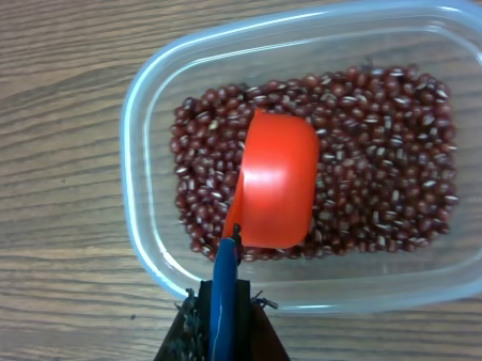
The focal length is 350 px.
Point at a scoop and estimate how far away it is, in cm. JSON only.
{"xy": [270, 209], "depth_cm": 13.9}
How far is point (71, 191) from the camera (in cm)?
23.3
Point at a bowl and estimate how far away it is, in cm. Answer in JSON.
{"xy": [444, 35], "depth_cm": 18.1}
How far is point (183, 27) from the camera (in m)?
0.22
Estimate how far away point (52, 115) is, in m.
0.24
